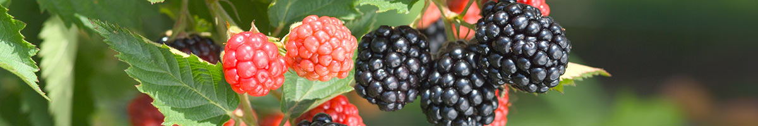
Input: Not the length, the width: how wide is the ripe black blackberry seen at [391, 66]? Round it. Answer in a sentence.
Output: The width across the ripe black blackberry seen at [391, 66] works out to 2 centimeters.
